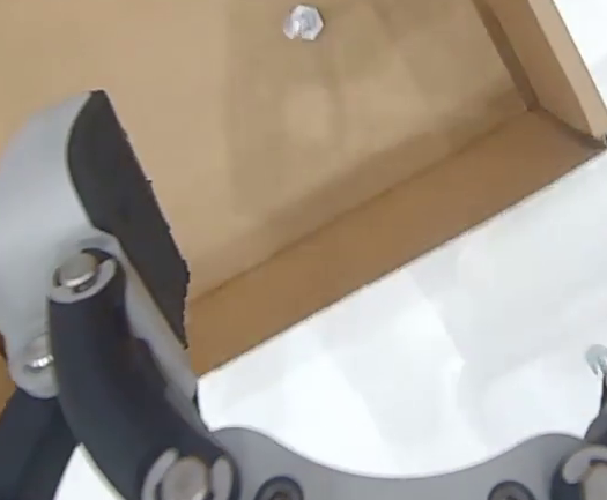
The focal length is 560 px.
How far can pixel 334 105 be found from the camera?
9.46 inches

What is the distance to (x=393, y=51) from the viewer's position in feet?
0.744

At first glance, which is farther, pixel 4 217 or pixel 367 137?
pixel 367 137

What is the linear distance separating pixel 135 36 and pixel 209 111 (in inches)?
1.80

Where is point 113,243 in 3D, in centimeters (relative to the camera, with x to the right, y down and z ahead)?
(-3.1, -0.2, 9.7)

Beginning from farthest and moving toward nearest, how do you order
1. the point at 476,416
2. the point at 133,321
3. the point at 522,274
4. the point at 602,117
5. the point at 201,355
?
the point at 476,416 → the point at 522,274 → the point at 201,355 → the point at 602,117 → the point at 133,321

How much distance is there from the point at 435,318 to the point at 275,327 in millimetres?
94

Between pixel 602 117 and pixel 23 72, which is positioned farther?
pixel 23 72

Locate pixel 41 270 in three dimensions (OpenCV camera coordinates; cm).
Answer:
(-4.2, 0.3, 9.8)

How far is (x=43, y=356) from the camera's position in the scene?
0.306 feet

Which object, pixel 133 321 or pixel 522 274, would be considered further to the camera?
pixel 522 274

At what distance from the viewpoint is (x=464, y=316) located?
277mm

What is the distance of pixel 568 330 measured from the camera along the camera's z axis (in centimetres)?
27.3

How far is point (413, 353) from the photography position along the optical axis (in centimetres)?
28.9

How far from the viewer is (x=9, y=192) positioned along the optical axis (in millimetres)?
98

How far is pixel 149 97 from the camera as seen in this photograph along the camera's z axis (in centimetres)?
25.1

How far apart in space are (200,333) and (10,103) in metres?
0.135

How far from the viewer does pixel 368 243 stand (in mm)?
228

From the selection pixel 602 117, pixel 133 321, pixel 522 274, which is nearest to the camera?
pixel 133 321

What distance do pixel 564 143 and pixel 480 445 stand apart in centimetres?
18.3

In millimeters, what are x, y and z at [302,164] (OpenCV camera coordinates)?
(-1, -38, 254)

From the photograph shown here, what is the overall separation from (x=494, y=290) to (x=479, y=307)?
12 mm

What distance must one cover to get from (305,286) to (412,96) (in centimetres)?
9.3
